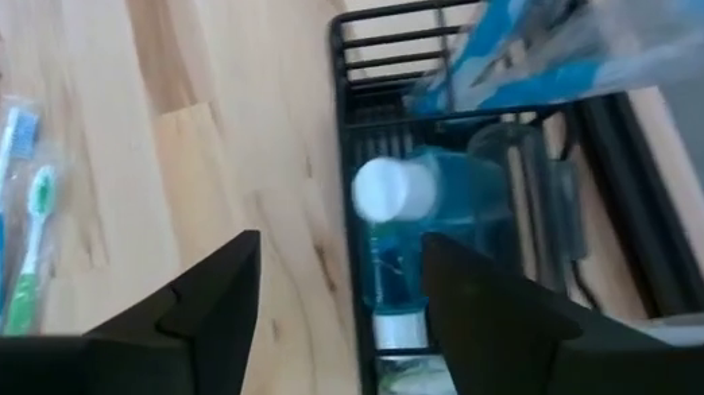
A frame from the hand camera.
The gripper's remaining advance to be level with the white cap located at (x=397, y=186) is 2 inches.
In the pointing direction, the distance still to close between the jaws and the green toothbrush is 6 inches.
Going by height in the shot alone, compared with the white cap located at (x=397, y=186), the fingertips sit lower.
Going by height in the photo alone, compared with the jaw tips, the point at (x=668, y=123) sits higher.
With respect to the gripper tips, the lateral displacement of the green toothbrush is 6 inches to the left.
